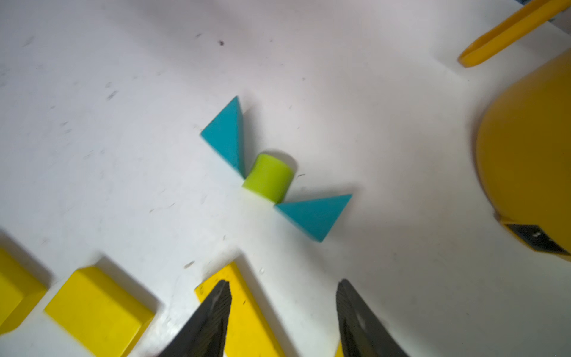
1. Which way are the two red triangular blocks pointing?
The two triangular blocks are blue, not red.
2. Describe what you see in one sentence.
Two blue triangular blocks sit on either side of a small green cylinder on a pale surface, with yellow blocks along the lower edge, black gripper fingers at the bottom and a large orange-yellow object at the right.
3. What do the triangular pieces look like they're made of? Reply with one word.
Wood
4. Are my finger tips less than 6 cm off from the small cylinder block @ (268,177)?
No
